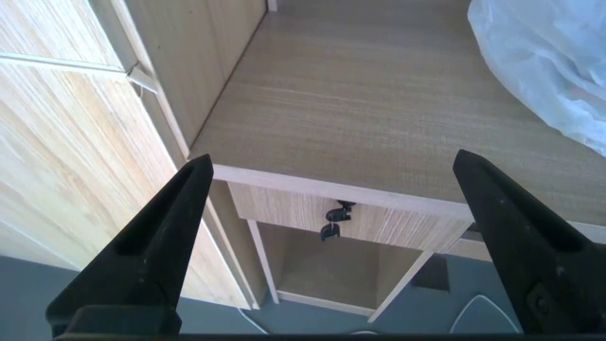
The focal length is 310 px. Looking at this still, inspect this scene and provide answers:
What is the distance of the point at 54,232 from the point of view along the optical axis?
562mm

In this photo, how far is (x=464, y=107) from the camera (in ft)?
1.223

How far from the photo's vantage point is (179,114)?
292mm

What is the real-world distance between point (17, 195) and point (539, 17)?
0.704 m

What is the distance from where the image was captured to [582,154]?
33.4cm

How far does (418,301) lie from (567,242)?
92.4cm

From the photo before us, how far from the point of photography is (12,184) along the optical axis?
0.417m

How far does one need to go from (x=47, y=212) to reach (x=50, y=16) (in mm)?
407

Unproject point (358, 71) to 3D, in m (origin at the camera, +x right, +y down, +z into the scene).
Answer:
(0.072, -0.139, 0.408)

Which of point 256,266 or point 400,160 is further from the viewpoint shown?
point 256,266

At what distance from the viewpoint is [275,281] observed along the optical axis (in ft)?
2.403

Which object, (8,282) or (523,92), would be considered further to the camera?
(8,282)

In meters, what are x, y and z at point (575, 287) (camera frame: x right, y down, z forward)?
(0.061, 0.025, 0.069)

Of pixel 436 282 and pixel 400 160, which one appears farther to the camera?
pixel 436 282

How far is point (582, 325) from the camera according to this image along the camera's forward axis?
0.068 meters

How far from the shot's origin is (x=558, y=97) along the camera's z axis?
0.314m

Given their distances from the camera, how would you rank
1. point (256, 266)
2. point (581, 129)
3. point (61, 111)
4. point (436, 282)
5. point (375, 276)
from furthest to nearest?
point (436, 282), point (375, 276), point (256, 266), point (581, 129), point (61, 111)

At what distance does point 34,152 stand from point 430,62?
1.634 ft

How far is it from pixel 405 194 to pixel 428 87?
0.562ft

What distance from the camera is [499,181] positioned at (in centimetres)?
10.3

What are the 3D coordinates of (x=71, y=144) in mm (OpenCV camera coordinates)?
(-238, -33, 313)

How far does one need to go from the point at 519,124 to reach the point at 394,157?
16.5 centimetres

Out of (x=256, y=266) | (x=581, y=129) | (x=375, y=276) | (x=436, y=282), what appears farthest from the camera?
(x=436, y=282)
